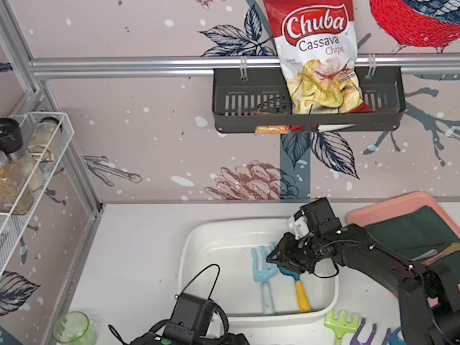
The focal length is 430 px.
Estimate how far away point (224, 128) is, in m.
0.94
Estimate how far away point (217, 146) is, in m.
1.15
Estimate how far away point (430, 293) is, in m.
0.71
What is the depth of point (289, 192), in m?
1.26
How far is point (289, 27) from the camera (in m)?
0.82
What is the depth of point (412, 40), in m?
0.95
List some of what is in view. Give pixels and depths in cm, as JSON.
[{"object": "clear spice jar", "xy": [43, 139], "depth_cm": 86.6}, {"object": "silver lid spice jar", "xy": [4, 182], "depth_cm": 72.8}, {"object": "Chuba cassava chips bag", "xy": [315, 31], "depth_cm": 82.9}, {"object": "dark green cloth", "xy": [423, 226], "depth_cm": 116.4}, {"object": "green rake wooden handle", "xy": [340, 326], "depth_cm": 97.7}, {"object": "black lid spice jar", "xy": [4, 134], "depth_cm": 74.5}]
